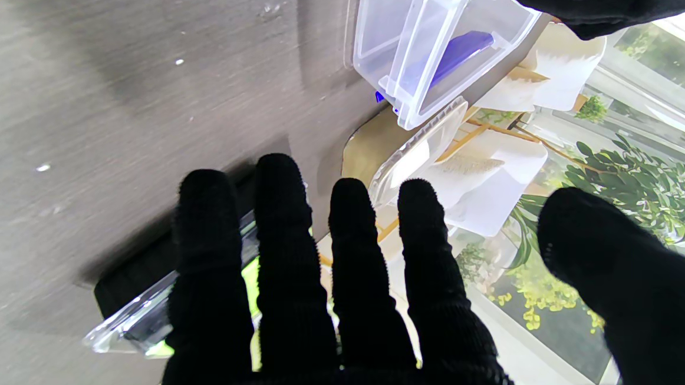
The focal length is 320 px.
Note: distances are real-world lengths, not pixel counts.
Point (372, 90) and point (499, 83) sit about 64.0 cm from each other.
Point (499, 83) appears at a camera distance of 80.1 cm.
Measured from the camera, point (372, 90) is 31.2 cm away.
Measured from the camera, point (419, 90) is 20.5 cm away.
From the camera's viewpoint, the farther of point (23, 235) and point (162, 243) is point (162, 243).
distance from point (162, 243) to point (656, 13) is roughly 31.8 cm
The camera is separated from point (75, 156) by 13.8 cm.
